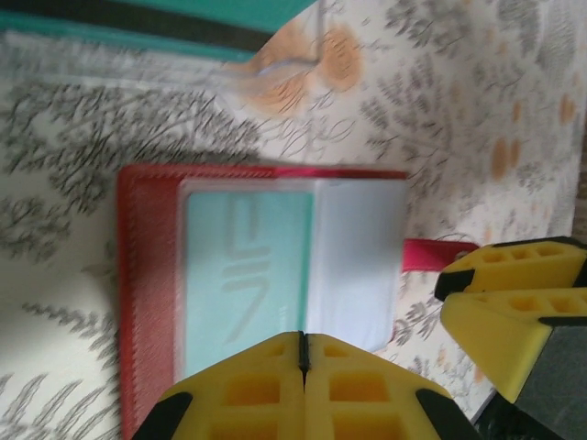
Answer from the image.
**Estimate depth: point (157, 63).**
Approx. 10.9 centimeters

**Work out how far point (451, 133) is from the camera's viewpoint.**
Approx. 24.7 centimeters

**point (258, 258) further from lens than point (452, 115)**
No

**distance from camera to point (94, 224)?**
Approx. 10.4 centimeters

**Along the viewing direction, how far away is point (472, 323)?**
Approx. 14.2 centimeters

